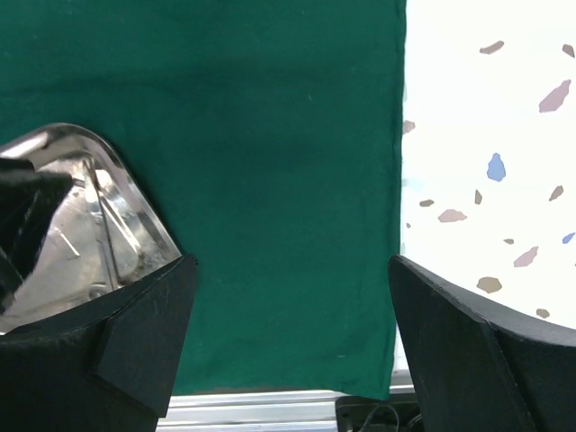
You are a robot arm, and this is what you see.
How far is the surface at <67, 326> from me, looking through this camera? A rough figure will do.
approx. 7 centimetres

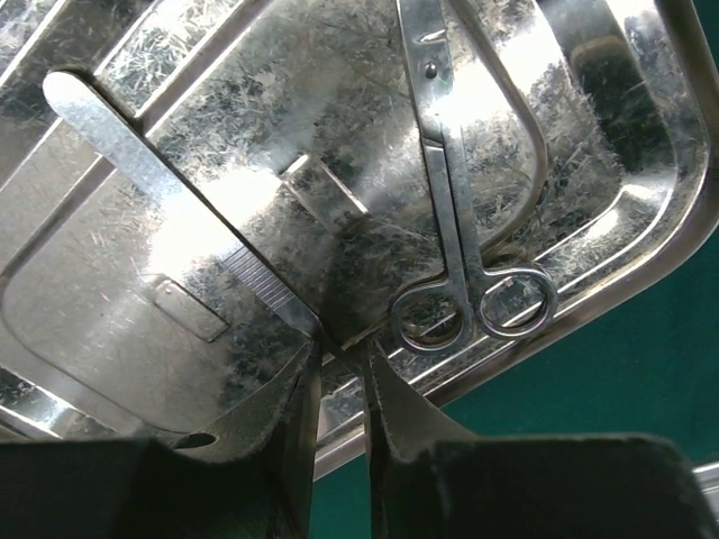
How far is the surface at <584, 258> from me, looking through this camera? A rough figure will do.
approx. 14 centimetres

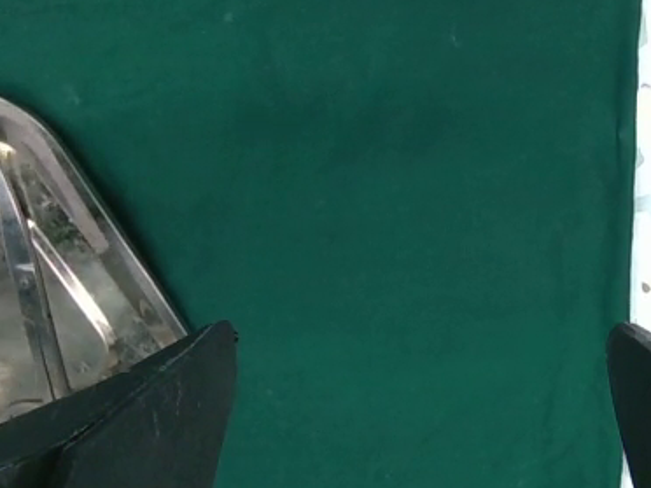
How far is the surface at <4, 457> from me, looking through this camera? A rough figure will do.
approx. 8 centimetres

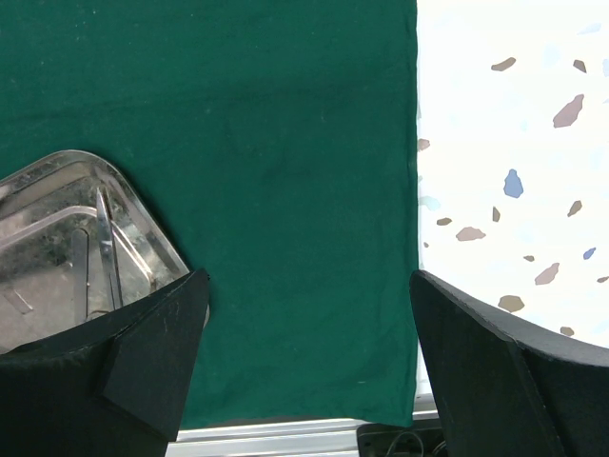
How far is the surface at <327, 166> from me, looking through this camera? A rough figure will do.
approx. 25 centimetres

